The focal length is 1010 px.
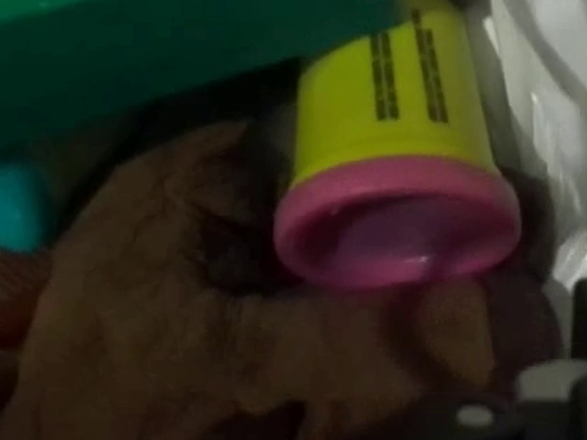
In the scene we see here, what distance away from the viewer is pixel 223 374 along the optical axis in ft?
0.645

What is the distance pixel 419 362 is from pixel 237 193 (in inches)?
2.37

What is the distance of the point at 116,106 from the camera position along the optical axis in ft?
0.669

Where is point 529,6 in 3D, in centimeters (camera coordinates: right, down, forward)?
(4.9, -4.4, 20.4)

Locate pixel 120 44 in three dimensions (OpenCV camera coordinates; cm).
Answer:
(-3.1, -3.2, 19.0)

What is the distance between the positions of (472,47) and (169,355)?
9.5 centimetres

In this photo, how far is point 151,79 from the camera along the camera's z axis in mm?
200

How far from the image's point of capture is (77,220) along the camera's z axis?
0.786ft

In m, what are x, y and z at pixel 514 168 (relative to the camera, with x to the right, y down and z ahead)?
(0.053, -0.012, 0.236)

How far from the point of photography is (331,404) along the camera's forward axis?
0.686 feet

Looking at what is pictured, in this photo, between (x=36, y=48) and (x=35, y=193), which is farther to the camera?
(x=35, y=193)

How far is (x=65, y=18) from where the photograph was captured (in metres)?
0.181

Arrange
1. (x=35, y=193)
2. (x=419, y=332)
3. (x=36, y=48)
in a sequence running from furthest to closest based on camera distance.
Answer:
(x=35, y=193) > (x=419, y=332) > (x=36, y=48)

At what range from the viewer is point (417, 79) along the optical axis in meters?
0.204

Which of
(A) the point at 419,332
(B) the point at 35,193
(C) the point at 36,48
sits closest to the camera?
(C) the point at 36,48

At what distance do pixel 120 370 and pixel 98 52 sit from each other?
59mm

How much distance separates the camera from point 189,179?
235 millimetres

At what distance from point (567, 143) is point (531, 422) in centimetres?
10.8

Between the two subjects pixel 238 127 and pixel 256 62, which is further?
pixel 238 127

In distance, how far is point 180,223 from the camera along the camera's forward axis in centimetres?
22.3

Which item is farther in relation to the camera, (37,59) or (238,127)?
(238,127)

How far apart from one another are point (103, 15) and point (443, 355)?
9.5 cm

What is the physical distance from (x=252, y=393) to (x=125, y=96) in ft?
0.204
